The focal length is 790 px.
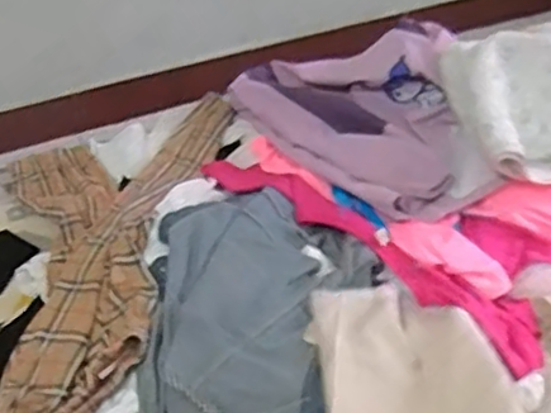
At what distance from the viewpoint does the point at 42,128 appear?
1808 mm

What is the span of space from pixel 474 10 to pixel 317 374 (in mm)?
1475

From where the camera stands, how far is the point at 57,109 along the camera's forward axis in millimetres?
1800

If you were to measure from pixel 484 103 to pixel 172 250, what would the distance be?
0.48 metres

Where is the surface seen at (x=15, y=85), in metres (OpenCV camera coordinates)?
(-0.573, -0.267, 1.710)

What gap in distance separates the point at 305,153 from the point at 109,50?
74.2 cm

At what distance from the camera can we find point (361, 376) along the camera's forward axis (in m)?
0.87

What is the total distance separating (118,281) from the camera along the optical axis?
0.97 meters

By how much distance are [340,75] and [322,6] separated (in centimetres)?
79.4

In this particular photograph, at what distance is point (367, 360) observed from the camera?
2.891 ft

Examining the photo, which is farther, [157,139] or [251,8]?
[251,8]

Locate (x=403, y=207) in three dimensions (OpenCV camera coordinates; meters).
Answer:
(0.174, 0.001, 1.107)

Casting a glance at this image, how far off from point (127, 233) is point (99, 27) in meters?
0.84

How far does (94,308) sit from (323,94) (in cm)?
57.3

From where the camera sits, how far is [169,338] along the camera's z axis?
88.6cm

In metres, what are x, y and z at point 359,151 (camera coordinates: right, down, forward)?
(0.123, -0.082, 1.196)

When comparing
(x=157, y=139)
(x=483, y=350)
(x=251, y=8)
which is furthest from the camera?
(x=251, y=8)

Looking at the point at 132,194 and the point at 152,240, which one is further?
the point at 132,194

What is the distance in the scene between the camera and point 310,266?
998 millimetres

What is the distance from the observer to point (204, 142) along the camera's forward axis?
129.2cm

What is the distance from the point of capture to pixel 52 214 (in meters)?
1.12

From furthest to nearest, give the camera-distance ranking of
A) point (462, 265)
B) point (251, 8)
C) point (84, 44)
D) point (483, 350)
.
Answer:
point (251, 8) > point (84, 44) > point (462, 265) > point (483, 350)

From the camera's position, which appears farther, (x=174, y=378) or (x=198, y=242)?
(x=198, y=242)
